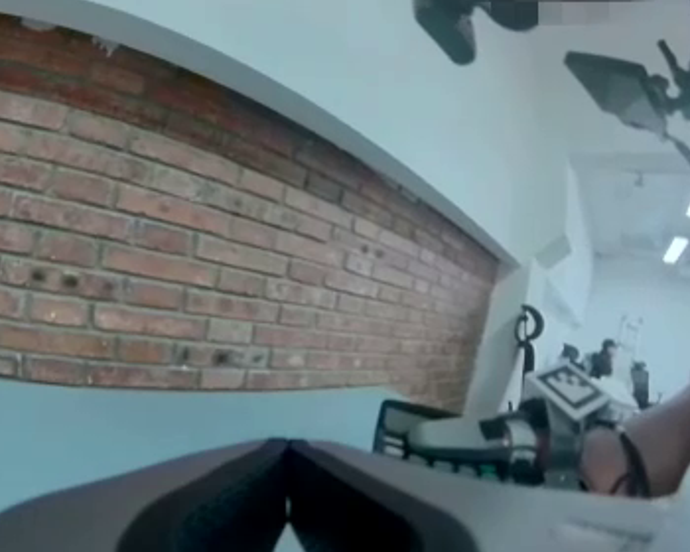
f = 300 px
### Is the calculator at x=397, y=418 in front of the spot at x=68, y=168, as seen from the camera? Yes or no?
yes

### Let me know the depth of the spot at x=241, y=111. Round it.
That's 57 cm.

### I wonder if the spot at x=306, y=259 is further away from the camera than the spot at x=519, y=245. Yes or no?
no

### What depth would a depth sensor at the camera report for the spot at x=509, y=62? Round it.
Maybe 133 cm.

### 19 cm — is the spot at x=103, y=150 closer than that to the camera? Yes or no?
no

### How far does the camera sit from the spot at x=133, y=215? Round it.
Maybe 45 cm.

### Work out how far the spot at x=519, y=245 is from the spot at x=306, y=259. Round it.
~123 cm

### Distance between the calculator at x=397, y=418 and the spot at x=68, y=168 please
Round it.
Approximately 61 cm.

